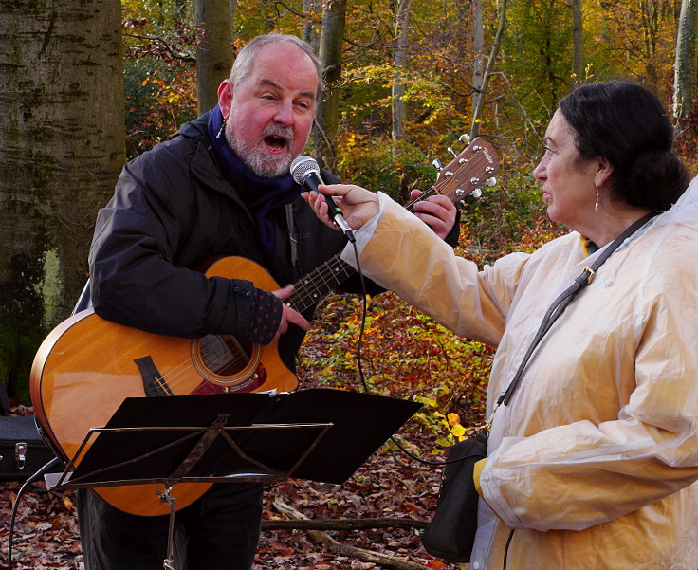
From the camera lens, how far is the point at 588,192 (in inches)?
100

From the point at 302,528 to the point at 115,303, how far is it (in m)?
2.71

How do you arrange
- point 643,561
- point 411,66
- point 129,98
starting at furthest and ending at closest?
point 411,66, point 129,98, point 643,561

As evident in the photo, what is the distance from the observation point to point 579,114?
2541mm

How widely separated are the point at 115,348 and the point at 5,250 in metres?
2.93

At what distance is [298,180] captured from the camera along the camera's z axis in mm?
3012

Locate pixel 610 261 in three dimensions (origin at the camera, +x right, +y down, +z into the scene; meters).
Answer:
(0.80, -0.07, 2.48)

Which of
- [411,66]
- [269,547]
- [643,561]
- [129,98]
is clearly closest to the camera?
[643,561]

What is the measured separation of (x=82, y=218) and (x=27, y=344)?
963 mm

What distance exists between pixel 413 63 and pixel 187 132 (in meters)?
17.7

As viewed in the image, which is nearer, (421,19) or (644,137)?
(644,137)

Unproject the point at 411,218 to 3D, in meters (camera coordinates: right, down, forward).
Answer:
(0.22, -0.24, 2.90)

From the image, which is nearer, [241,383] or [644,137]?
[644,137]

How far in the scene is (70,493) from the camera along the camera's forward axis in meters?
5.59

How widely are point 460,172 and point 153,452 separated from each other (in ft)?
6.28

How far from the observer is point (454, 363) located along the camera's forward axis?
681 cm

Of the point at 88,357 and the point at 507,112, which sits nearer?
the point at 88,357

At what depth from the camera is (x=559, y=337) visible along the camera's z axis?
8.07 feet

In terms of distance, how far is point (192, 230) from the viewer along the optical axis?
3.09 m

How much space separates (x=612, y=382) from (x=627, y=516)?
0.39 m

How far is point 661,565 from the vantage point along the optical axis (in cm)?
234

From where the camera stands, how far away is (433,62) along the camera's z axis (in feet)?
70.5

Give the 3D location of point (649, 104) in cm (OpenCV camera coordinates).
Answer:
(92, -55, 248)
